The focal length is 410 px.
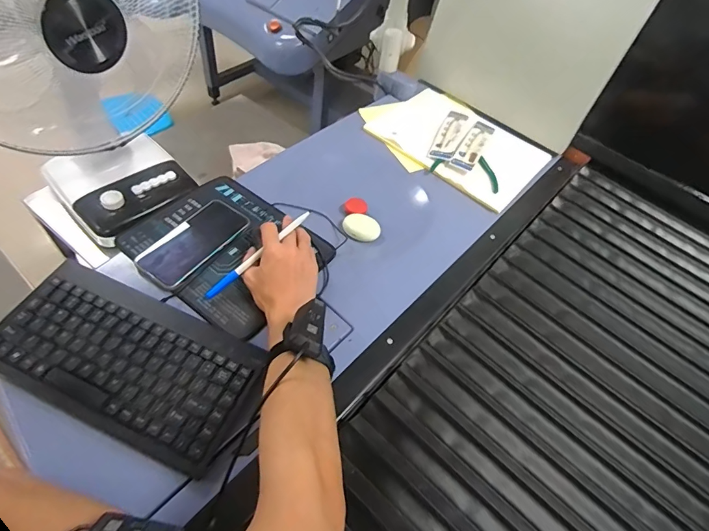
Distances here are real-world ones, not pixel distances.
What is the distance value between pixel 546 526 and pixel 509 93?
2.564ft

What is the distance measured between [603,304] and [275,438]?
1.837ft

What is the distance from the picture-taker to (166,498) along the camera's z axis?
397 mm

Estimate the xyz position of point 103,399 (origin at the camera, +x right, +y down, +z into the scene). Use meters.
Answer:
(-0.266, 0.142, 0.424)

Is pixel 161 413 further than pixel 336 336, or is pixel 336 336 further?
pixel 336 336

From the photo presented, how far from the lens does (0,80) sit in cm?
64.3

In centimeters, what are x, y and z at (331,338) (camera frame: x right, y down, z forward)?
(-3.1, 9.5, 53.0)

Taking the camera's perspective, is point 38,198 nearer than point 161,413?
No

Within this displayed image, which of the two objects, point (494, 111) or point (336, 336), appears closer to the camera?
point (336, 336)

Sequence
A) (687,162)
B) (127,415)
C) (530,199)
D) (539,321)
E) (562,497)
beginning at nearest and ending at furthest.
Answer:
(127,415) → (562,497) → (539,321) → (530,199) → (687,162)

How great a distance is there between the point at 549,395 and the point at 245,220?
484 mm

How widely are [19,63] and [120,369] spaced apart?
56.3cm

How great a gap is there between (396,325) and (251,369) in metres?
0.202

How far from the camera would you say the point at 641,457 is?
19.65 inches

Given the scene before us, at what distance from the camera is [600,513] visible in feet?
1.505

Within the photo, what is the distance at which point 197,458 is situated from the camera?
405 millimetres

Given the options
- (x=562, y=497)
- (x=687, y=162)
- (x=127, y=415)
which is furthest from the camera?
(x=687, y=162)

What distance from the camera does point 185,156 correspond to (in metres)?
1.119

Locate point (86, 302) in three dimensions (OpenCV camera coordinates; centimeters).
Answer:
(-32.1, 4.5, 47.9)

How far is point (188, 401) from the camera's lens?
1.425 ft

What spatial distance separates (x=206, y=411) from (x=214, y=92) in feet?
7.320

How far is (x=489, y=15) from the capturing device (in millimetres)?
830

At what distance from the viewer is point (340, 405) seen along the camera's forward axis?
48.2 cm
